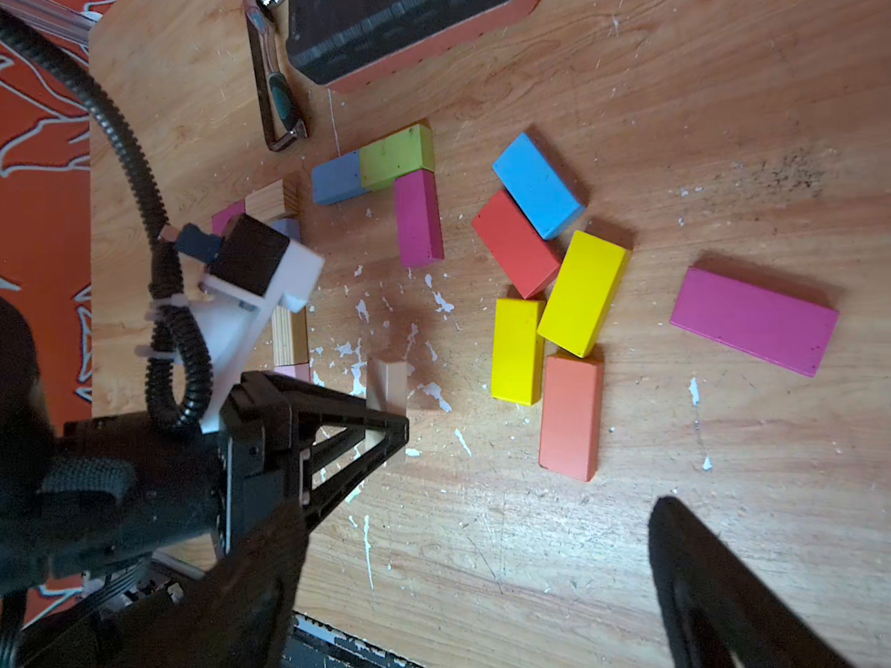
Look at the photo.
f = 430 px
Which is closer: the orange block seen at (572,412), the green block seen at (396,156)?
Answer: The orange block, it seems.
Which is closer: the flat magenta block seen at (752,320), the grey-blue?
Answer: The flat magenta block, it seems.
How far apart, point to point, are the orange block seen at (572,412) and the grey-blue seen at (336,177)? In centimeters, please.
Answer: Roughly 24.8 centimetres.
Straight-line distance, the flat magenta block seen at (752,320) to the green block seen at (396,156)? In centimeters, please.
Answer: Just about 24.2 centimetres.
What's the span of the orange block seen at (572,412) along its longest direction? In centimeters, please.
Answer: Roughly 6.2 centimetres.
